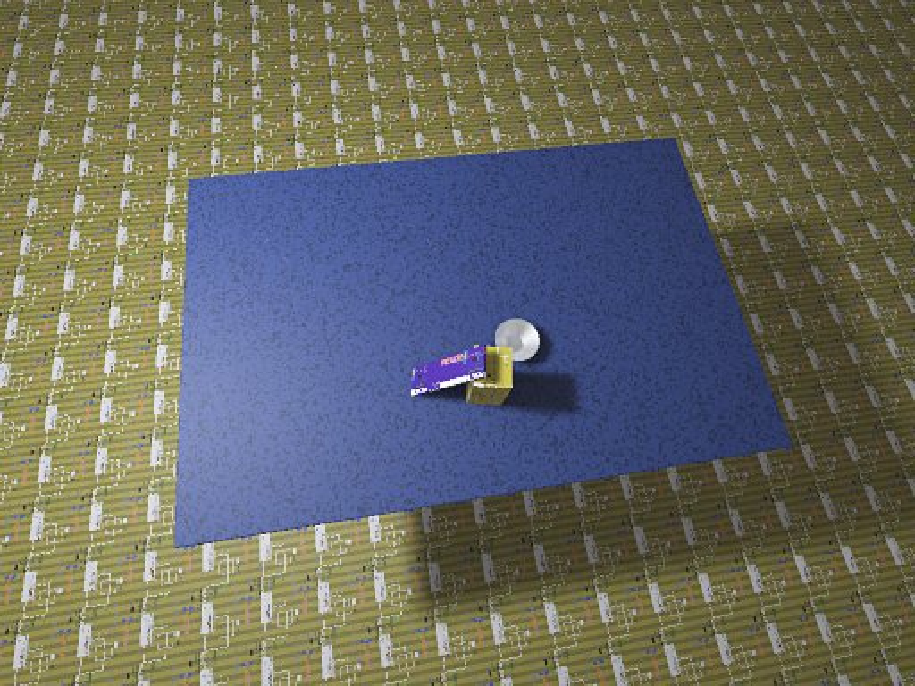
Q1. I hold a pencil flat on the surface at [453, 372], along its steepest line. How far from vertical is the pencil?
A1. 37 degrees

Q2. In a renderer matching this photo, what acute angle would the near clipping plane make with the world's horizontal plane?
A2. 20 degrees

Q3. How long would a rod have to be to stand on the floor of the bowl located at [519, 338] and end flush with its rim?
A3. 0.027 metres

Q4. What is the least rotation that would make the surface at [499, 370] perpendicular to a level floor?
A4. 90 degrees

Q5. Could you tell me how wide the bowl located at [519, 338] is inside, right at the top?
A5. 0.085 metres

